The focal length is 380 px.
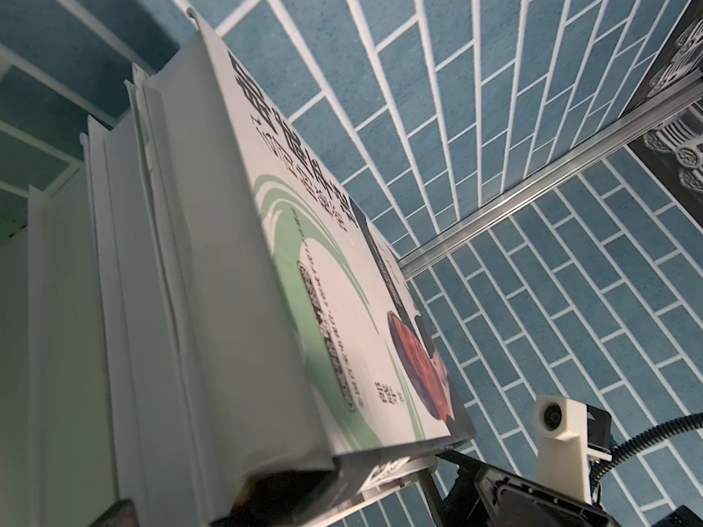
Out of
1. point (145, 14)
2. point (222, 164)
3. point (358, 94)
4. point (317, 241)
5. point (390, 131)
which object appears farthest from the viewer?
point (390, 131)

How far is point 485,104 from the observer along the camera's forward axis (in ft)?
1.470

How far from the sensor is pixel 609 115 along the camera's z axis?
2.188ft

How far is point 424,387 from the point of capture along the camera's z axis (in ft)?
0.675

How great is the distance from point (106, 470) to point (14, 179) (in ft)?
0.758

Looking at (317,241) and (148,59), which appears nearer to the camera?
(317,241)

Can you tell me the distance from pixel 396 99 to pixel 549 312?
0.492 m

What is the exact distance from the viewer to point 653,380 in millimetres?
621

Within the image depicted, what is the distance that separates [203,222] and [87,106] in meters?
0.172

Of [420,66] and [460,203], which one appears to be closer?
[420,66]

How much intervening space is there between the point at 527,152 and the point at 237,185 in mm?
600

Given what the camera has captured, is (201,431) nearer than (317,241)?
Yes

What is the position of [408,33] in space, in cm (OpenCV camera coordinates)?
(4.1, -16.3, 31.1)

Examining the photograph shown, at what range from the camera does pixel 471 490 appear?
0.300 metres

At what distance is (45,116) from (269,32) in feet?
0.478

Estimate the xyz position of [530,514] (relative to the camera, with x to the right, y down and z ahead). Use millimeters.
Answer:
(38, 50, 81)

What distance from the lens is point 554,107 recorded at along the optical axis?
0.539 m

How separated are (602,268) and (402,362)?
2.050ft

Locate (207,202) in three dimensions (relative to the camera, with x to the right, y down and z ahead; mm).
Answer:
(-50, -19, 129)

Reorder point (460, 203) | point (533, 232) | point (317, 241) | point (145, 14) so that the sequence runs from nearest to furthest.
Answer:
point (317, 241)
point (145, 14)
point (460, 203)
point (533, 232)

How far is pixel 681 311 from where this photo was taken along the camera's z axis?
631mm

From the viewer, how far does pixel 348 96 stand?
1.099ft

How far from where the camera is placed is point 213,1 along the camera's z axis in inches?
8.68
